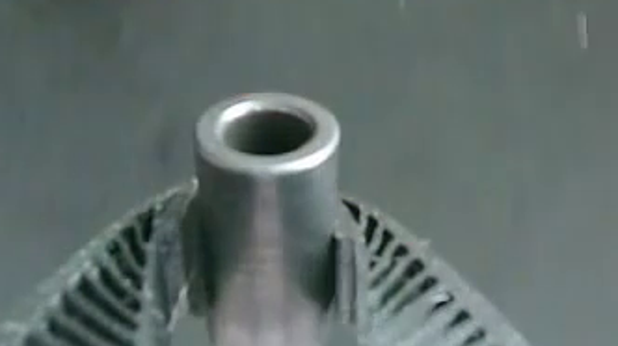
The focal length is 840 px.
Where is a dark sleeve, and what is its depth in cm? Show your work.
Pixel: (265, 270)
Edges: (195, 229), (332, 235)
Size in the image = √((332 - 195)² + (235 - 229)²) = 137 px
Actual size ≈ 2.0 cm
Depth = focal length × actual size / size in the image = 840 × 2.0 / 137 = 12.3 cm
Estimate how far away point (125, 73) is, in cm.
31.1
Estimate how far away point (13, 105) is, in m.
0.30
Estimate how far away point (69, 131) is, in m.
0.30
